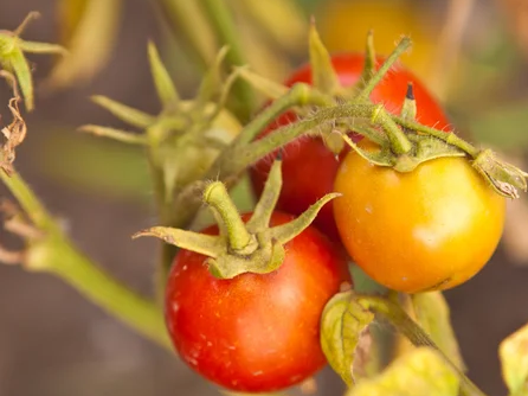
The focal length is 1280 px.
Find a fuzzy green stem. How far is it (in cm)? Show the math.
Location: (259, 151)
Edges: (169, 222), (371, 103)
Span in the image = √((371 − 169)² + (222 − 103)²) = 234 px
Actual span ≈ 3.6 cm
Depth = focal length × actual span / span in the image = 1280 × 3.6 / 234 = 19.7 cm
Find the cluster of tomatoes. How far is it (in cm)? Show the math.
Location: (315, 262)
Edges: (187, 362), (464, 158)
Span in the image = √((464 − 187)² + (362 − 158)²) = 344 px
Actual span ≈ 5.3 cm
Depth = focal length × actual span / span in the image = 1280 × 5.3 / 344 = 19.7 cm
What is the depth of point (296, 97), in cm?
20.0
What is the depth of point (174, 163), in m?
0.21
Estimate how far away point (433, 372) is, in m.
0.19
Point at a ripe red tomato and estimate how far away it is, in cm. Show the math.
Location: (314, 153)
Edges: (278, 205), (406, 70)
Span in the image = √((406 − 278)² + (205 − 70)²) = 186 px
Actual span ≈ 3.1 cm
Depth = focal length × actual span / span in the image = 1280 × 3.1 / 186 = 21.3 cm
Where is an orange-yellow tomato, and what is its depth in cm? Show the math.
Location: (418, 222)
Edges: (334, 209), (500, 235)
Span in the image = √((500 − 334)² + (235 − 209)²) = 168 px
Actual span ≈ 2.5 cm
Depth = focal length × actual span / span in the image = 1280 × 2.5 / 168 = 19.0 cm
